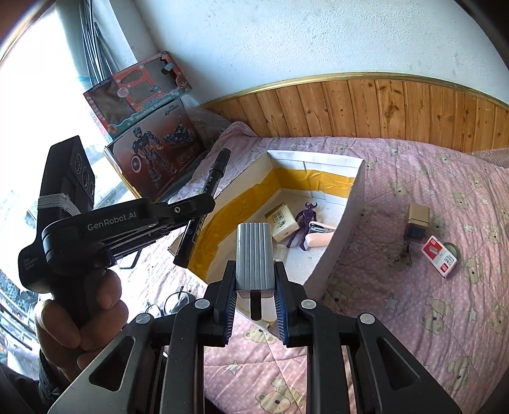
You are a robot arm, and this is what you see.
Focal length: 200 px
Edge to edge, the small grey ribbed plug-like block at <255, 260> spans 0.8 in.
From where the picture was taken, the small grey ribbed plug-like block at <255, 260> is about 4.2 in away.
